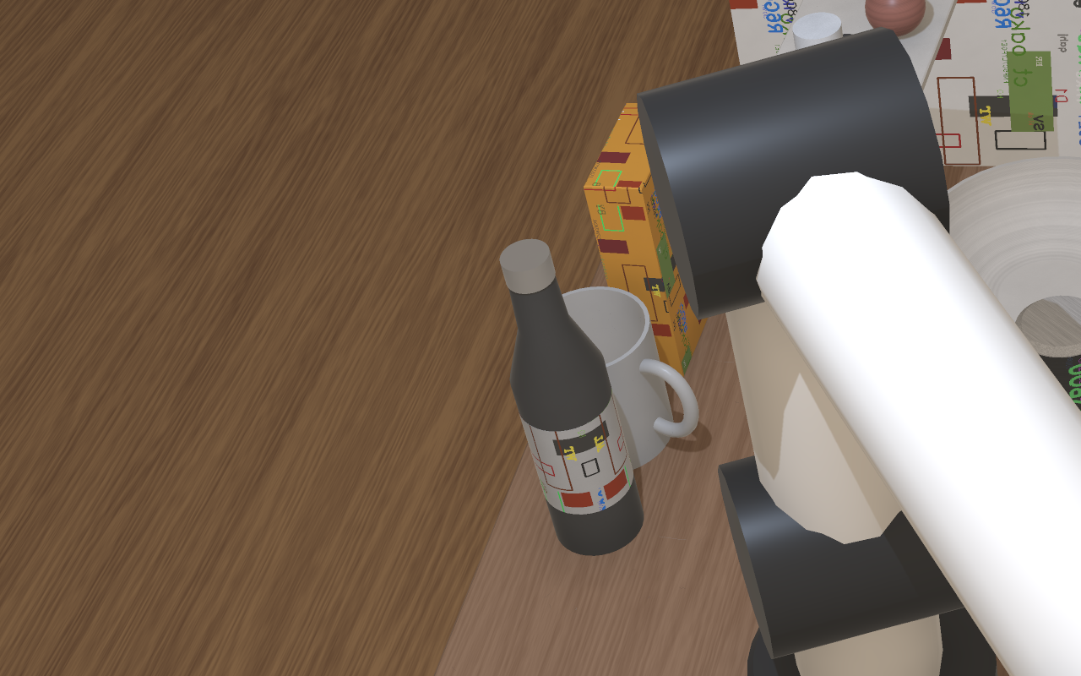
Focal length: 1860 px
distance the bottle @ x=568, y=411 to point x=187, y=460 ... 1393 mm
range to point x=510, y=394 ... 2398 mm
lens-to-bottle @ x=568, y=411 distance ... 1133 mm
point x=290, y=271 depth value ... 2698 mm
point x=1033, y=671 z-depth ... 707 mm
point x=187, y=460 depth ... 2435 mm
